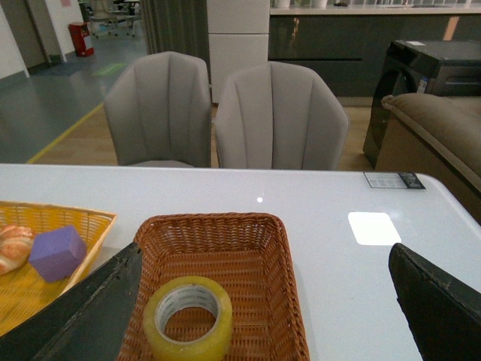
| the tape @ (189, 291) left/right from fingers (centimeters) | 8 left |
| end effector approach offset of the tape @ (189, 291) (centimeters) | 21 |
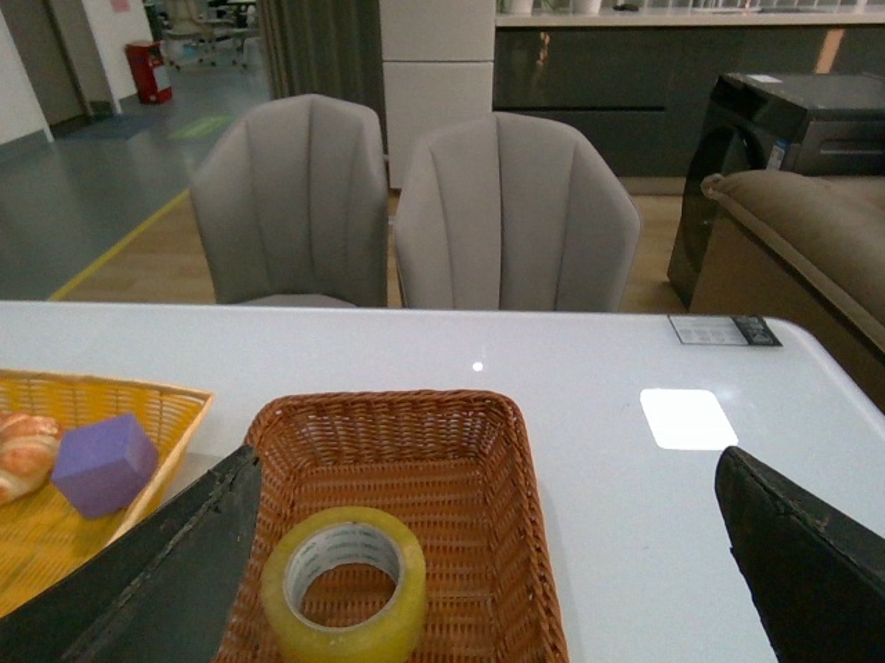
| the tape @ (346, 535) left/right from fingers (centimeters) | 8 left |
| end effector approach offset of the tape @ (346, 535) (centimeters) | 21 |
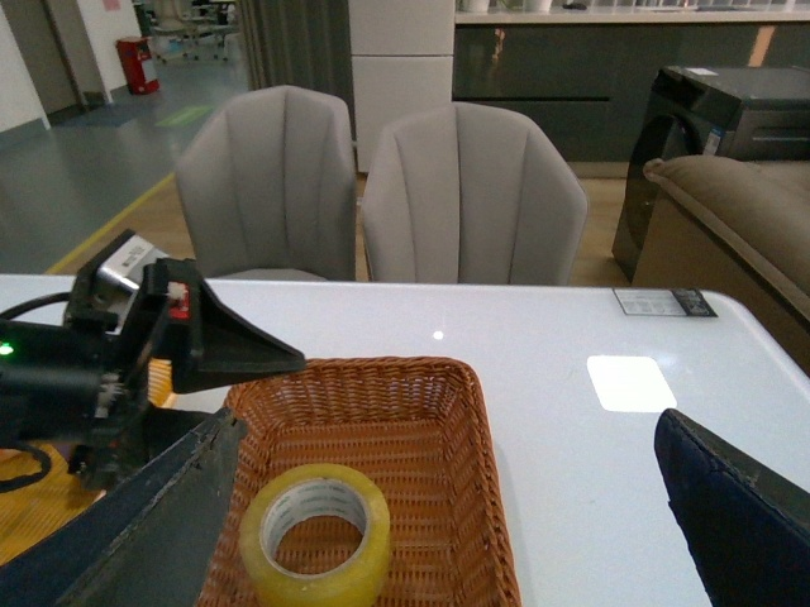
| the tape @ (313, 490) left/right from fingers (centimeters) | 8 left |
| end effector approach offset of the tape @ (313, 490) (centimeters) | 20 |
